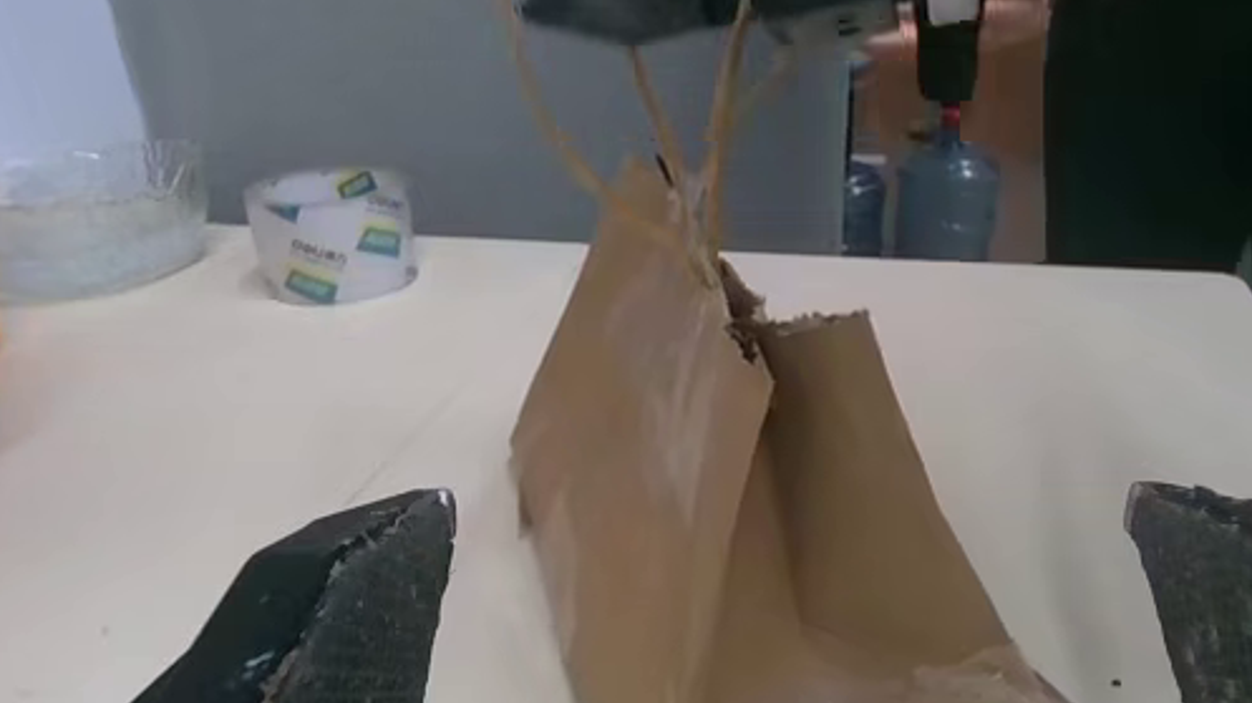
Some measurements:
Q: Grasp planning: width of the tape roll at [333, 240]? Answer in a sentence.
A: The true width of the tape roll at [333, 240] is 8.5 cm.
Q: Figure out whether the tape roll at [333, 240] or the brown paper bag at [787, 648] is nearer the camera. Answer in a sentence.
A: Comparing the brown paper bag at [787, 648] and the tape roll at [333, 240], the smaller distance from the camera belongs to the brown paper bag.
